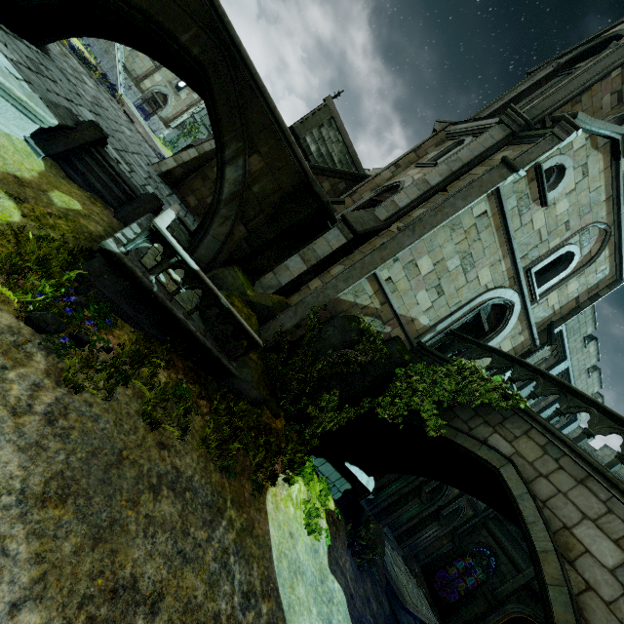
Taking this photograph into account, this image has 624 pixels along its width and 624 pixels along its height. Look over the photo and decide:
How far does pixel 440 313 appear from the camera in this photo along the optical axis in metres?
11.0

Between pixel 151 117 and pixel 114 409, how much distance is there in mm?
39296

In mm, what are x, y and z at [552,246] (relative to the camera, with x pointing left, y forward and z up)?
(-8774, 11391, 2403)

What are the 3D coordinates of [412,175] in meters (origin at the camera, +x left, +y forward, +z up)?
(-4.34, 13.42, 5.89)

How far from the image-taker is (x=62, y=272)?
586 cm

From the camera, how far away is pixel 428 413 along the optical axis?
329 inches

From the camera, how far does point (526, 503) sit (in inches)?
250

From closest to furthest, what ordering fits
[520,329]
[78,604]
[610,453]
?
[78,604] < [520,329] < [610,453]

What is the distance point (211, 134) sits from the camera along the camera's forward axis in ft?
132

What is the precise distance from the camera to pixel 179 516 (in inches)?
196

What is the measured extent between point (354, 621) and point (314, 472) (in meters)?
3.91

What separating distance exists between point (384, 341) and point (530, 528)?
233 inches

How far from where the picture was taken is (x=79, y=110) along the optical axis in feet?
32.4

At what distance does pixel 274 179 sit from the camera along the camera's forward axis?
33.1ft

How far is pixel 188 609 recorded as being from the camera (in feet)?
14.1

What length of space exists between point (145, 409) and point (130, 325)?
6.83ft

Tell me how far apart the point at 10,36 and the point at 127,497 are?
12043 mm

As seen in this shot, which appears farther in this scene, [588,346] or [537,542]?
[588,346]

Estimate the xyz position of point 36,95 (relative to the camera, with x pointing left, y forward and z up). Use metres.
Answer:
(6.48, 7.34, 5.10)

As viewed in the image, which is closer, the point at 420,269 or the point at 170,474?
the point at 170,474

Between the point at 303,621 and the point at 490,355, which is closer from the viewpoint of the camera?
the point at 303,621

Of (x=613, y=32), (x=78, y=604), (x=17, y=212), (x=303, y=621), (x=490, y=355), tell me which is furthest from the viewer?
(x=613, y=32)

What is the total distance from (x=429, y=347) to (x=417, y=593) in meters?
15.3
